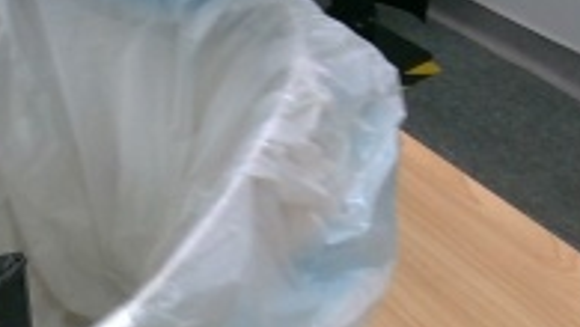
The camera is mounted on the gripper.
[INFO] pixel of the bag liner: 69,164
[INFO] camera-to-point 516,239 distance: 46.6cm.
[INFO] which farther point 78,120 vs point 343,325: Point 78,120.
